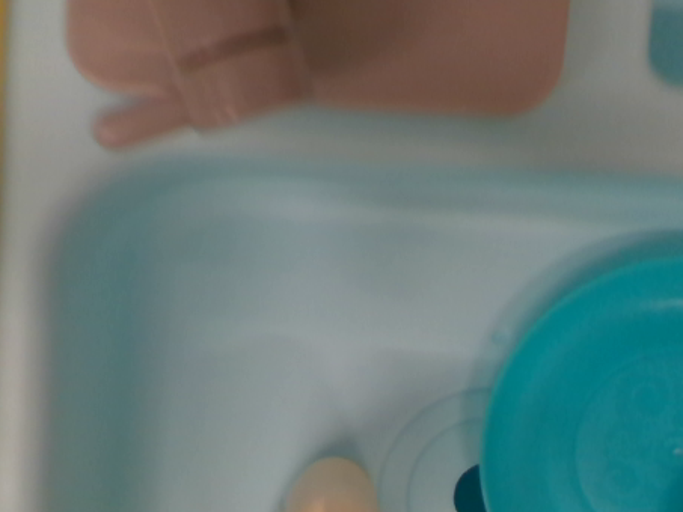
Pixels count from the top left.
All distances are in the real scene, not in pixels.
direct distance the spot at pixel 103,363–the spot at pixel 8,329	35 millimeters
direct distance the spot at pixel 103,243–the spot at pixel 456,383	99 millimeters
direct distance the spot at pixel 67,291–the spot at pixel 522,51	97 millimeters
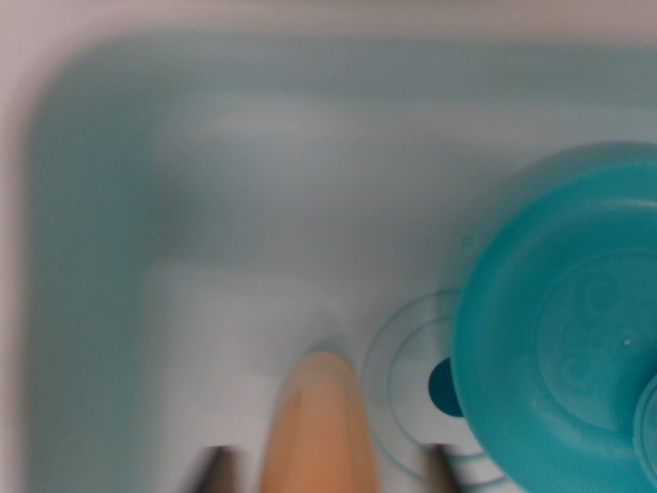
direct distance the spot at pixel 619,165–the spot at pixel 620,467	82 millimeters
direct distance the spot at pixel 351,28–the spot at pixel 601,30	46 millimeters
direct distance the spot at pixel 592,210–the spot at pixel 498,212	24 millimeters
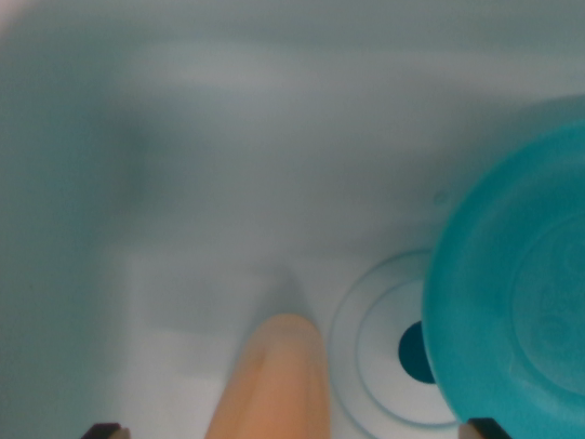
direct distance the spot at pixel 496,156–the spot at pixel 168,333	102 millimeters
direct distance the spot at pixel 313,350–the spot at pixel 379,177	51 millimeters
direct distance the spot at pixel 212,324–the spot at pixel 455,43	97 millimeters
